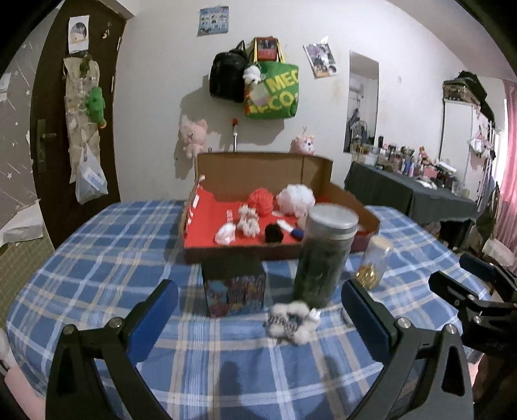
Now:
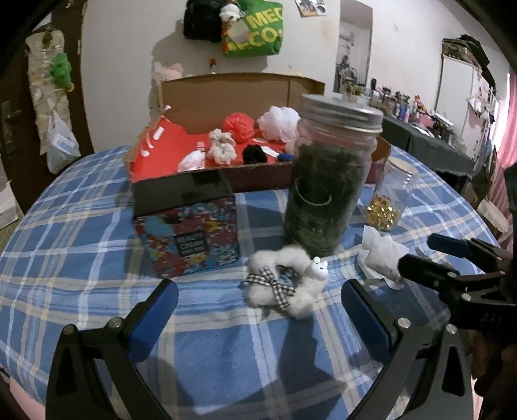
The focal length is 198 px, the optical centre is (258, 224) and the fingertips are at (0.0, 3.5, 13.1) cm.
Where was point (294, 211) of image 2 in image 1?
[300, 280]
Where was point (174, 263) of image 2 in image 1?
[222, 308]
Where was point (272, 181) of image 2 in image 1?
[286, 255]
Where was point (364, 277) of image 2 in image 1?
[346, 322]
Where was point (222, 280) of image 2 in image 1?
[252, 320]
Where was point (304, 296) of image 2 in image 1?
[303, 331]
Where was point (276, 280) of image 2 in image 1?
[286, 321]
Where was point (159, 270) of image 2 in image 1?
[210, 312]
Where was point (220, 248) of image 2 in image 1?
[252, 301]
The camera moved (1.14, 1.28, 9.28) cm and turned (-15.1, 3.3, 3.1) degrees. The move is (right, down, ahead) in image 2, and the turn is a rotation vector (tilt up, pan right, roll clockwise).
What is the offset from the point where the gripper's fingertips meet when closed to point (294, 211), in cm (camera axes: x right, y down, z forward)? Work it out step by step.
Same point in image 1: (300, 280)
Lens distortion: too large to triangulate
Depth ≈ 15.0 cm
Right of the camera = (x - centre x) * depth / focal length = (294 - 258) * 15.0 / 198 = 2.7 cm
Down from the camera = (y - centre y) * depth / focal length = (211 - 224) * 15.0 / 198 = -1.0 cm
Offset = (right, down, depth) - fingertips = (2.7, -1.0, 15.0) - (0.0, 3.5, 13.1) = (2.7, -4.5, 1.9) cm
Would the fingertips close on that exact spot? no
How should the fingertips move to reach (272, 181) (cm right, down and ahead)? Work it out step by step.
Same point in image 1: (286, 255)
Lens distortion: too large to triangulate
Depth ≈ 22.6 cm
Right of the camera = (x - centre x) * depth / focal length = (272 - 258) * 22.6 / 198 = 1.6 cm
Down from the camera = (y - centre y) * depth / focal length = (181 - 224) * 22.6 / 198 = -4.9 cm
Offset = (right, down, depth) - fingertips = (1.6, -4.9, 22.6) - (0.0, 3.5, 13.1) = (1.6, -8.4, 9.5) cm
Would the fingertips close on that exact spot? no
